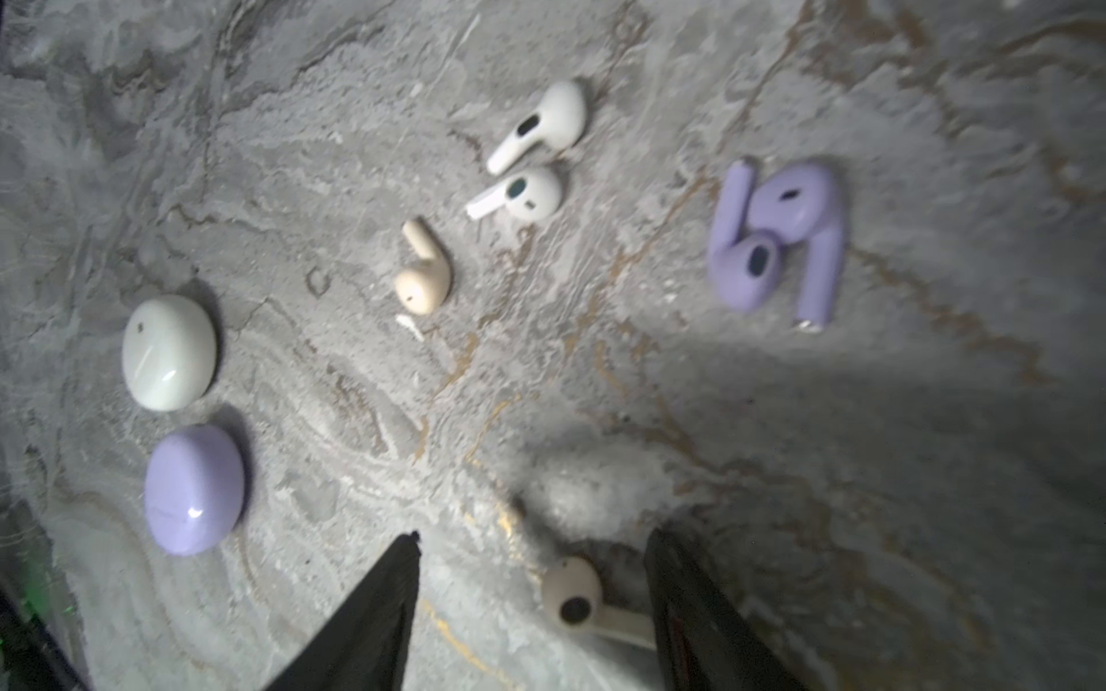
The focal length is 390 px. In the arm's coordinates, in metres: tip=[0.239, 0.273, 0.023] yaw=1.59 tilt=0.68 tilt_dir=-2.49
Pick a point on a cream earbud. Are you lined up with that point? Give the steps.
Cream earbud: pixel (574, 606)
Spot straight below the gripper: (554, 529)
Error right in the image ≈ 0.010 m
Error up in the image ≈ -0.010 m
Image right, in the arm's axes = (cos(yaw), sin(yaw)) = (cos(1.59), sin(1.59)) = (-0.019, 1.000)
Image up, in the arm's axes = (-sin(yaw), cos(yaw)) = (-1.000, -0.019)
Move = error right · image right + error up · image up = 0.010 · (-0.019, 1.000) + (-0.010) · (-1.000, -0.019) = (0.010, 0.010) m
Goal = tip + move = (0.239, 0.273) + (0.010, 0.010) = (0.249, 0.283) m
Distance to move = √(0.010² + 0.010²) = 0.014 m
Lined up (within 0.02 m)? 0.014 < 0.02, so yes
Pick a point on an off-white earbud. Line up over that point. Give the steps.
Off-white earbud: pixel (555, 123)
Spot straight below the gripper: (554, 529)
Error right in the image ≈ 0.007 m
Error up in the image ≈ 0.103 m
Image right, in the arm's axes = (cos(yaw), sin(yaw)) = (cos(1.59), sin(1.59)) = (-0.019, 1.000)
Image up, in the arm's axes = (-sin(yaw), cos(yaw)) = (-1.000, -0.019)
Move = error right · image right + error up · image up = 0.007 · (-0.019, 1.000) + 0.103 · (-1.000, -0.019) = (-0.103, 0.005) m
Goal = tip + move = (0.239, 0.273) + (-0.103, 0.005) = (0.136, 0.278) m
Distance to move = √((-0.103)² + 0.005²) = 0.103 m
Lined up before moving (within 0.02 m)? 0.103 ≥ 0.02, so no
